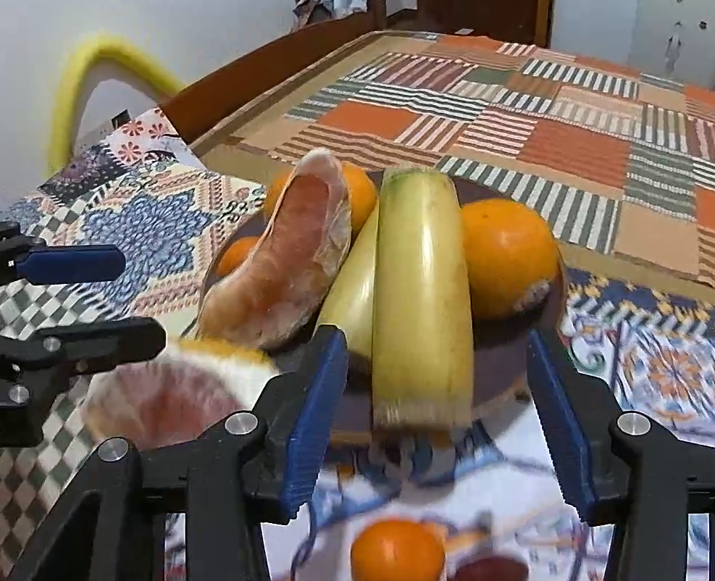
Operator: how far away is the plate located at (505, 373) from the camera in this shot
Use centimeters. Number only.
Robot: 18.4
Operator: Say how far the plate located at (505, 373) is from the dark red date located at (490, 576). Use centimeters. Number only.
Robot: 8.7
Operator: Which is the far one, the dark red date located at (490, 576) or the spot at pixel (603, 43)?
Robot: spot at pixel (603, 43)
